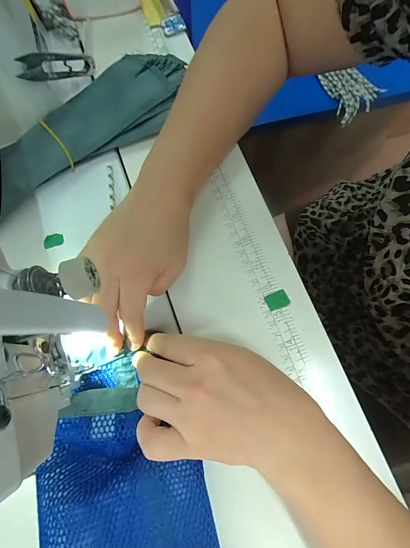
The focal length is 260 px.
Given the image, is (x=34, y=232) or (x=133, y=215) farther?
(x=34, y=232)

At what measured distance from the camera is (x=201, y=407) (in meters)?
0.163

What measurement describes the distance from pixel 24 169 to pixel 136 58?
0.577 ft

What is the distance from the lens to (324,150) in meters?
0.567

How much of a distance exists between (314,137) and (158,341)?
0.524 m

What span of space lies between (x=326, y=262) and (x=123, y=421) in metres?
0.352

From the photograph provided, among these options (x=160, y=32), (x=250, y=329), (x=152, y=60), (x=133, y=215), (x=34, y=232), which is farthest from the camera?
(x=160, y=32)

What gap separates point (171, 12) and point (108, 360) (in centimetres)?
42.4

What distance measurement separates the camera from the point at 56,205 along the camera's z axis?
26.9 centimetres

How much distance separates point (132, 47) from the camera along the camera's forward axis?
0.315 metres

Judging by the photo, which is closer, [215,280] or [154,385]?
[154,385]

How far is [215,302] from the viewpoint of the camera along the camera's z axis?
0.241 m

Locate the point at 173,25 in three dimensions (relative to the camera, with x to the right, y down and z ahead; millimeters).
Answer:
(-39, -303, 323)

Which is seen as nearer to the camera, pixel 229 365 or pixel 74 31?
pixel 229 365

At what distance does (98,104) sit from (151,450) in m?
0.327

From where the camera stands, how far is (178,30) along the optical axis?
12.69 inches

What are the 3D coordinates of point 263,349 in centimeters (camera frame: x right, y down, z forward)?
(5.1, 6.5, 23.0)

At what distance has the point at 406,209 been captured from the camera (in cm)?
23.2

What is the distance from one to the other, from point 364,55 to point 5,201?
347 millimetres

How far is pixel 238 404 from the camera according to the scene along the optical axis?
0.530ft

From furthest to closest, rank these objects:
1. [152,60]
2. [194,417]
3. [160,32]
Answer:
[160,32] → [152,60] → [194,417]

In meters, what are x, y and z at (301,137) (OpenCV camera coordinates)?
(0.191, -0.270, 0.521)

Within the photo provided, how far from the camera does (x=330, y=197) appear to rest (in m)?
0.451
